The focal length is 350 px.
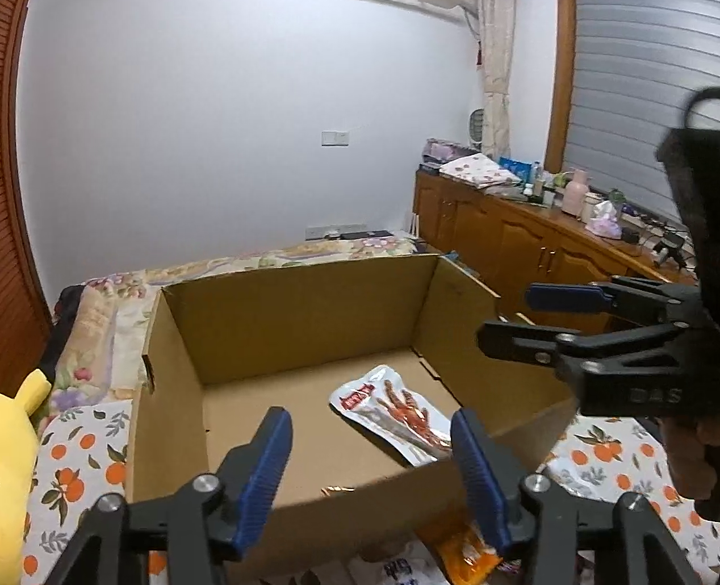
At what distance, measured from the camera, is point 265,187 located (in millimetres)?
1920

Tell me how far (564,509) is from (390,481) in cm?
10.0

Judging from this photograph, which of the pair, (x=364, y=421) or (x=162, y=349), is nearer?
(x=162, y=349)

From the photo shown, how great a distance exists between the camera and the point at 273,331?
35.5cm

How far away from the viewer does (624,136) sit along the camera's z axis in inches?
49.71

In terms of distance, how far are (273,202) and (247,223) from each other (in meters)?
0.197

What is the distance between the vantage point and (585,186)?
140.2 centimetres

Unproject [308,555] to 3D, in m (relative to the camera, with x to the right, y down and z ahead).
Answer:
(-0.034, 0.162, 0.171)

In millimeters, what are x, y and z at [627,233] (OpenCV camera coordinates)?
(1201, -299, 1225)

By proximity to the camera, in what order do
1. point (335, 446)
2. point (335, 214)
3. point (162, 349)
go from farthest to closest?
point (335, 214)
point (335, 446)
point (162, 349)

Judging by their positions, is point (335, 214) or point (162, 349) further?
point (335, 214)

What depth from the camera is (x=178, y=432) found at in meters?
0.220

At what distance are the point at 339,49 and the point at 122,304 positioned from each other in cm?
175.2

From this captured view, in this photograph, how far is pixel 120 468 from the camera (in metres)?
0.238

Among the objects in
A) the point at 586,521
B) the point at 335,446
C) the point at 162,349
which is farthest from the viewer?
the point at 335,446

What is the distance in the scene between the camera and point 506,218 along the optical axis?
160.8 centimetres

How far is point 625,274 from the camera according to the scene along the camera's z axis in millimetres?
1049

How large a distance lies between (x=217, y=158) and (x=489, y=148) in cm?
158.3

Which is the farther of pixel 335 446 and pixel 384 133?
pixel 384 133

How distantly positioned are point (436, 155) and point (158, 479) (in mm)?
2246

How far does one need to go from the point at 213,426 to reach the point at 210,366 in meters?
0.068

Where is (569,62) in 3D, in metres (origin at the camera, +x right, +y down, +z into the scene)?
(1.147, -1.344, 1.388)

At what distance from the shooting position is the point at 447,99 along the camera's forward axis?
6.856 feet
